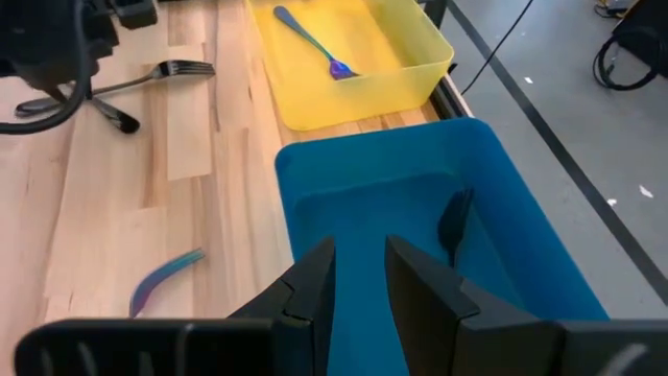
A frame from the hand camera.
### Gripper tips nearest to the dark grey fork near (170, 68) or the dark utensil near (453, 218)?
The dark utensil is nearest.

### If we only count the gripper's forward direction, how far is the slim iridescent utensil near (339, 71) from the fingertips? [mm]
The slim iridescent utensil near (339, 71) is 338 mm ahead.

### In the wrist cam, what up/down offset separates the end effector's pointing axis from the slim iridescent utensil near (339, 71)? [mm]
46 mm up in the wrist view.

### Q: lateral offset of the slim iridescent utensil near (339, 71) from the end effector's fingertips. [mm]
I'd say 3 mm to the left.

